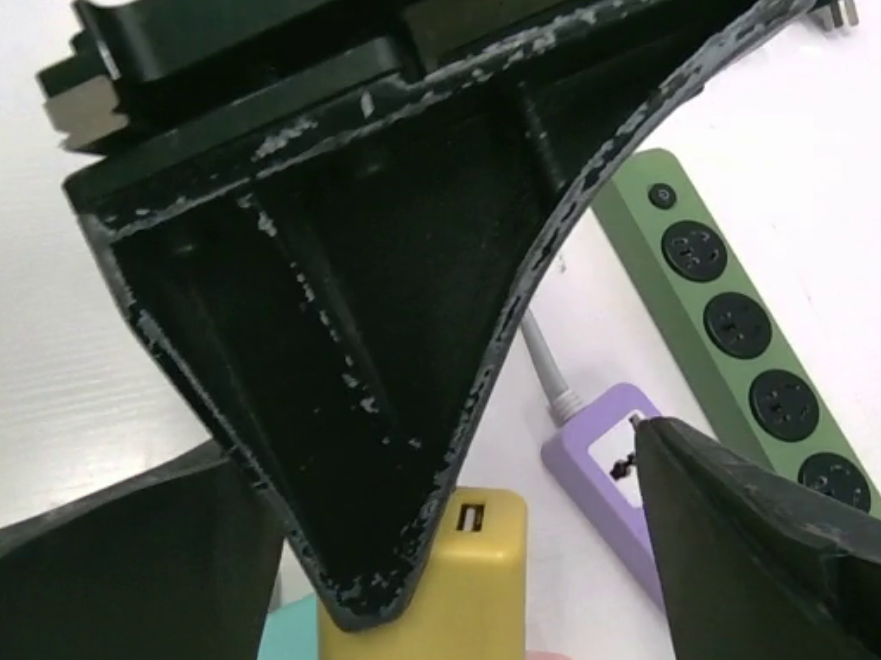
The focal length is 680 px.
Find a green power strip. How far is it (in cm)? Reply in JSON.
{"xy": [741, 351], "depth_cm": 33.2}
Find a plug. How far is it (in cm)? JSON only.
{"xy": [434, 636], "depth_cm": 12.3}
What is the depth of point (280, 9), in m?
0.081
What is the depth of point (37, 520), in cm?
8.8
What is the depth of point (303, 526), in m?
0.110
